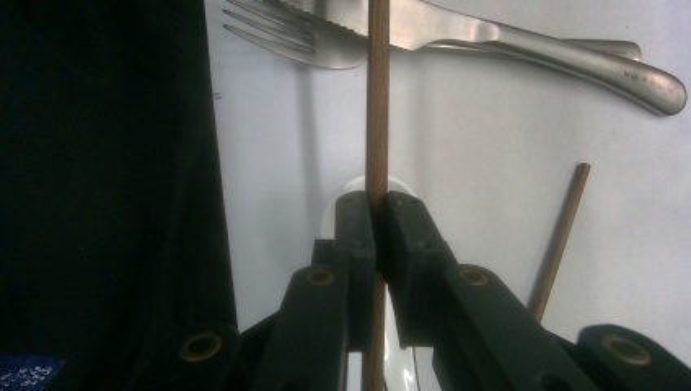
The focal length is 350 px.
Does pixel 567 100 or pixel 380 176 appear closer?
pixel 380 176

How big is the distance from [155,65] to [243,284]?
0.112m

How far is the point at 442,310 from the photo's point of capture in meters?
0.070

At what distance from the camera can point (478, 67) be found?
0.162m

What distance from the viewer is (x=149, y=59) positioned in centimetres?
16.9

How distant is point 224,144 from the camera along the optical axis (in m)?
0.150

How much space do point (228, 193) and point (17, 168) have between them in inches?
3.62

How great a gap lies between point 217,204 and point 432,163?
98 millimetres

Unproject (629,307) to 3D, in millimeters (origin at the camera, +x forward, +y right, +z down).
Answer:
(171, 139, 54)

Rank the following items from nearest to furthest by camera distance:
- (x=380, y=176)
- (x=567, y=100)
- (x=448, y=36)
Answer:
1. (x=380, y=176)
2. (x=448, y=36)
3. (x=567, y=100)

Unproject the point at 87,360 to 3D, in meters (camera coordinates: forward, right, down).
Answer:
(0.178, -0.130, 0.083)

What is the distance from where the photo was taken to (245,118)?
0.495 ft

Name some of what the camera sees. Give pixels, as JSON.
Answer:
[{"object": "white utensil", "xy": [400, 186]}, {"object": "chopstick", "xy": [375, 98]}]

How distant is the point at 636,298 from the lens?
0.561 ft

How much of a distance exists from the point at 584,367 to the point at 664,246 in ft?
0.550

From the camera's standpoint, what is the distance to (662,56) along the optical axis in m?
0.173

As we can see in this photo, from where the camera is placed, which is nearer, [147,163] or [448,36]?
[448,36]

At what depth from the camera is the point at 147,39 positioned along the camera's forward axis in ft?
0.553
